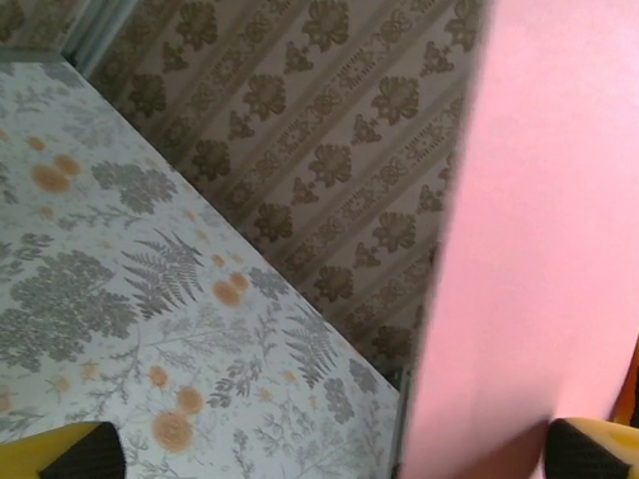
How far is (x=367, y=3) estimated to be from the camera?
0.673 m

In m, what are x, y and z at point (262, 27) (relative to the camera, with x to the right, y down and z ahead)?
(-0.082, -0.302, 0.718)

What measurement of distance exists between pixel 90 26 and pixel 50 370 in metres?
0.564

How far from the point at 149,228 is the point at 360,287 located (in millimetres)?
351

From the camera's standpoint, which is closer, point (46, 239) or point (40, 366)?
point (40, 366)

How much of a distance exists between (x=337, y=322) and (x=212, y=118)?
1.267ft

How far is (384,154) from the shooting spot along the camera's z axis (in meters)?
0.731

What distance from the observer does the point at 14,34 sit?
0.663m

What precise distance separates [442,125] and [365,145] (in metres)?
0.113

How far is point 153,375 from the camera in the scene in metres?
0.466

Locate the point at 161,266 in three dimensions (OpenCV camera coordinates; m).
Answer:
(-0.184, 0.032, 0.580)

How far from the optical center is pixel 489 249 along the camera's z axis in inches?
3.30

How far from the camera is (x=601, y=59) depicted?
0.085 meters

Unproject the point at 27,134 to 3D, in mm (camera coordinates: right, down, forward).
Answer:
(-332, -119, 566)

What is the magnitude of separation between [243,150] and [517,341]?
0.727m

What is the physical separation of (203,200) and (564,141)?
0.694 m

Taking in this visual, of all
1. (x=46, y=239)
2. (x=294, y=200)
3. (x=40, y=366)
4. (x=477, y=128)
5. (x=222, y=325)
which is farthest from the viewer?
(x=294, y=200)

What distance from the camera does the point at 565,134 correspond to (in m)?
0.085

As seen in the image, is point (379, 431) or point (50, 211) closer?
point (50, 211)

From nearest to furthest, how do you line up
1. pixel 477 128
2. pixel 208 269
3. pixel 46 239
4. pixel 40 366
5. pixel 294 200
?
1. pixel 477 128
2. pixel 40 366
3. pixel 46 239
4. pixel 208 269
5. pixel 294 200

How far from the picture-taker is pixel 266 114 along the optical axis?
75.6cm

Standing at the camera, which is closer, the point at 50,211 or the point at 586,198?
the point at 586,198

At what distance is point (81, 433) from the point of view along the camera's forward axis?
0.081 m
